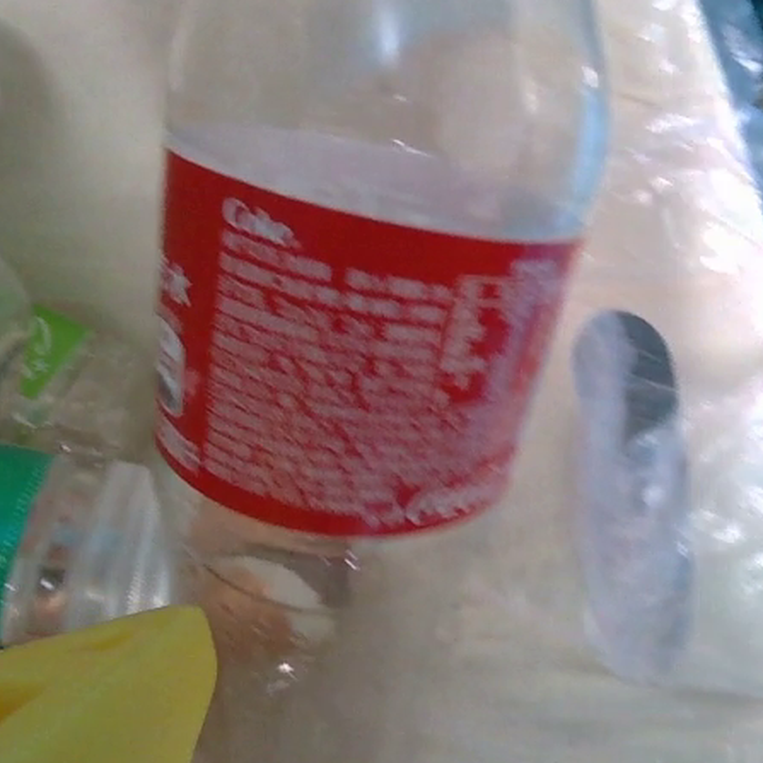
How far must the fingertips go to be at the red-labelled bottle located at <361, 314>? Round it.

About 5 centimeters.

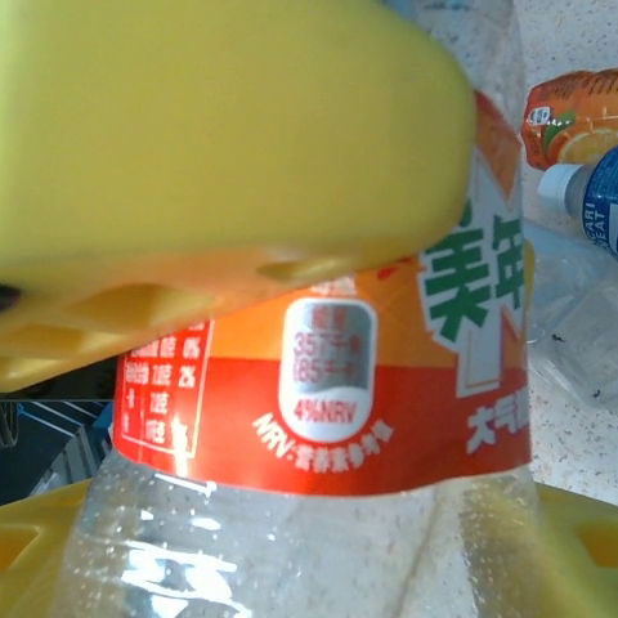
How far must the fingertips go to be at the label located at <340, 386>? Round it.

About 5 centimeters.

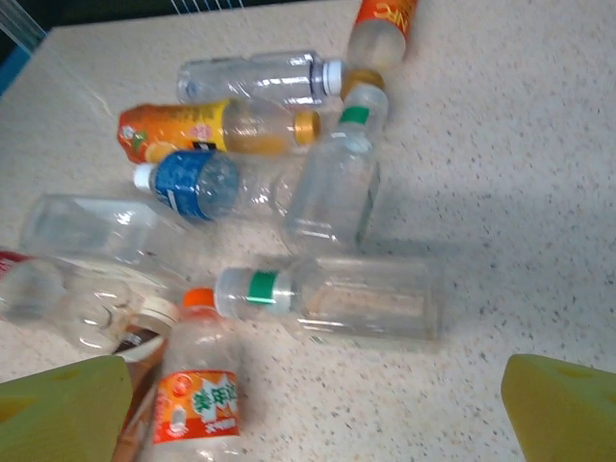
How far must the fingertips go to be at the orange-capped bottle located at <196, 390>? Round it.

About 18 centimeters.

